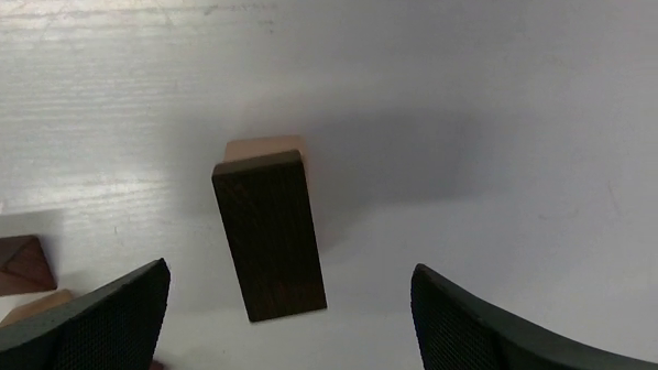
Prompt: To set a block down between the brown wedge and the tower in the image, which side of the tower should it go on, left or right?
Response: Left

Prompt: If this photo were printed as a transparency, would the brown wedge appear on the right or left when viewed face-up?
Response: Left

